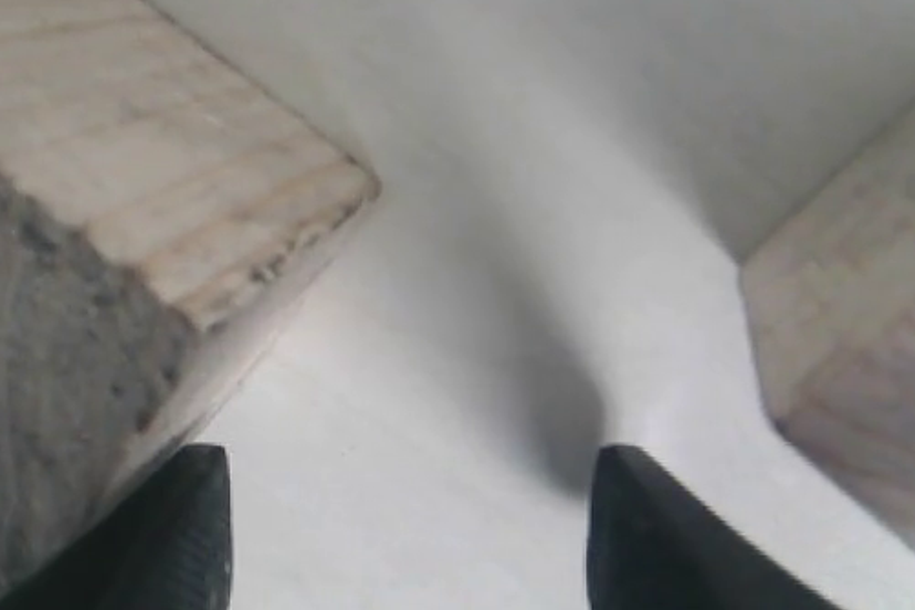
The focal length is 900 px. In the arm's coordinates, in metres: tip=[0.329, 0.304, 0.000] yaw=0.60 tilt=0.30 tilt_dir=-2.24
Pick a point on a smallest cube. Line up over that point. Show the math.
Smallest cube: at (895, 316)
Spot straight below the gripper: (433, 430)
Error right in the picture: about 0.045 m
Error up in the picture: about 0.045 m
Picture right, in the arm's axes = (cos(yaw), sin(yaw)) = (cos(0.60), sin(0.60)) = (0.825, 0.565)
Picture up, in the arm's axes = (-sin(yaw), cos(yaw)) = (-0.565, 0.825)
Move = error right * picture right + error up * picture up = 0.045 * (0.825, 0.565) + 0.045 * (-0.565, 0.825) = (0.012, 0.063) m
New position = tip + move = (0.329, 0.304) + (0.012, 0.063) = (0.341, 0.367) m
Length of the move = sqrt(0.012^2 + 0.063^2) = 0.064 m
Lined up to begin with (within 0.02 m)? 0.064 >= 0.02, so no
